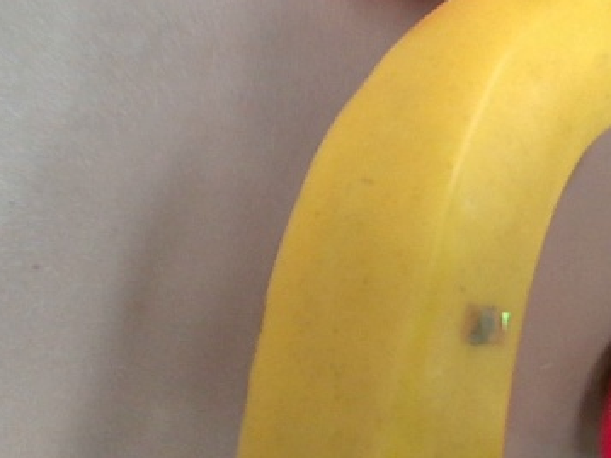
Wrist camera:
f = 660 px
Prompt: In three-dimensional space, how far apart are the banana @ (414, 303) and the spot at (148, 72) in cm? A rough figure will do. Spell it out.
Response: fourteen centimetres

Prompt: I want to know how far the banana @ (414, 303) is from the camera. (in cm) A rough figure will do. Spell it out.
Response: eight centimetres

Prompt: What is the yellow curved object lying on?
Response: a plain greyish surface

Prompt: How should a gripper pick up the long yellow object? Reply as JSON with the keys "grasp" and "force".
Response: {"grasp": "across its narrow width, near the middle", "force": "gentle"}

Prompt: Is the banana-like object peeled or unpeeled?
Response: unpeeled

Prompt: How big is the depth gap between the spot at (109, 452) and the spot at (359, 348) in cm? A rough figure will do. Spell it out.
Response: thirteen centimetres

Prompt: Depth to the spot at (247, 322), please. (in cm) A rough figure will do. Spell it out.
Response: twenty-one centimetres

